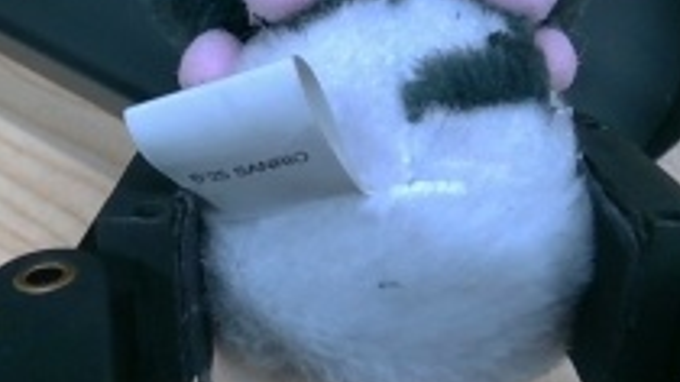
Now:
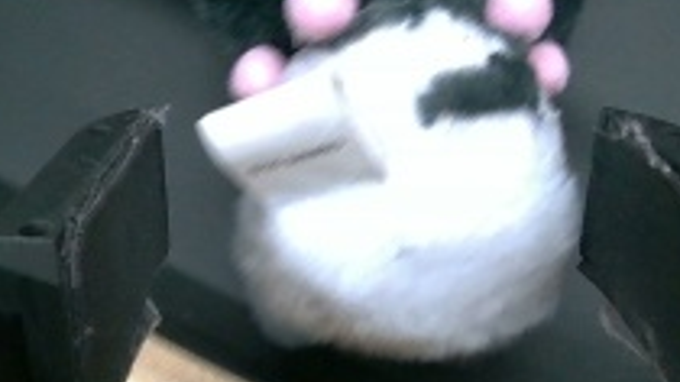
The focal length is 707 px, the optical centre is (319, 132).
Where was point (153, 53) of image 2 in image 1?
out of view
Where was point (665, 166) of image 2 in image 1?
on the gripper
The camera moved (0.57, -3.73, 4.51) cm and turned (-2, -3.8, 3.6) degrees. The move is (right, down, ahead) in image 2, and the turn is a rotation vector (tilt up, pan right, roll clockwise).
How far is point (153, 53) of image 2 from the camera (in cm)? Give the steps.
Same point in image 1: out of view, so can't triangulate
Estimated depth ≈ 15.7 cm
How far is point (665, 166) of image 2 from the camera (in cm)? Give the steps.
Same point in image 1: it moves with the camera, so can't triangulate
Estimated depth ≈ 7.9 cm
